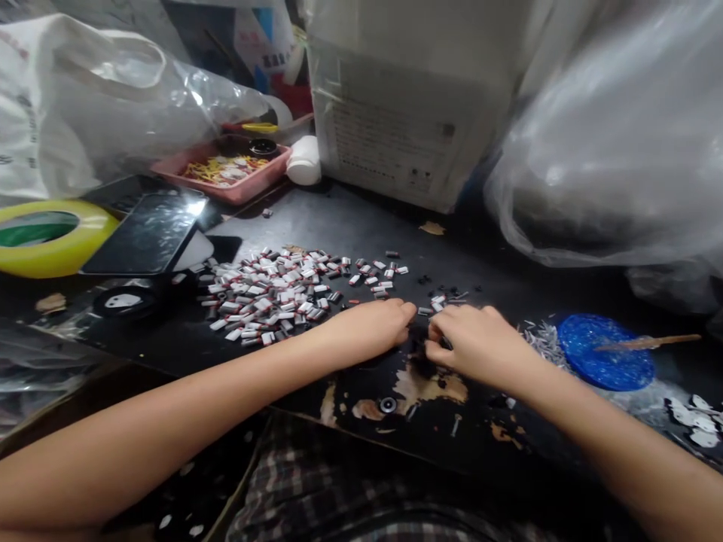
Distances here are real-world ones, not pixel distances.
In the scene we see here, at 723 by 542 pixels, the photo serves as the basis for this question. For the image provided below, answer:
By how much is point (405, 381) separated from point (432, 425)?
0.06 meters

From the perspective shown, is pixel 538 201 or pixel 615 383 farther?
pixel 538 201

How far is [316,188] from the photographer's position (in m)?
0.50

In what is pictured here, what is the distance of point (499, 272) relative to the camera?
37.8 centimetres

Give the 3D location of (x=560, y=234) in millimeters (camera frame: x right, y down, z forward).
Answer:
(362, -89, 388)

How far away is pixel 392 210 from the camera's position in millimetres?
471

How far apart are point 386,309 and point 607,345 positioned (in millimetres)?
303

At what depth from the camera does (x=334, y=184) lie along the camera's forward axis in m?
0.51

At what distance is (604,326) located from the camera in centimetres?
30.3

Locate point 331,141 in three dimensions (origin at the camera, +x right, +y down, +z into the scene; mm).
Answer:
(-47, -298, 427)

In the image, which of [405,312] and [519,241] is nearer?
[405,312]

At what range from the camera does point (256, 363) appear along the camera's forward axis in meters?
0.20

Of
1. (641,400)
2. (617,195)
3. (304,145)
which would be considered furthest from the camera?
(304,145)

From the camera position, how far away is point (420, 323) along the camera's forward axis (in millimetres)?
318

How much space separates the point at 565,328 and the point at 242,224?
1.769 ft

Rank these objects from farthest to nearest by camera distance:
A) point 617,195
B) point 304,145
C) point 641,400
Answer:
point 304,145, point 617,195, point 641,400

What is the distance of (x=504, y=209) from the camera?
331 mm

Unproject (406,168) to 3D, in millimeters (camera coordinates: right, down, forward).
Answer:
(77, -231, 396)

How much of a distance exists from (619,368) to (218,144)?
80.5 cm

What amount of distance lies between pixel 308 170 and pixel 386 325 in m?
0.43

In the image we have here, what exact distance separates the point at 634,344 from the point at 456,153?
0.43 meters

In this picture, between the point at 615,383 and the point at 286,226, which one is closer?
the point at 615,383

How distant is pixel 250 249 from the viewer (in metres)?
0.39
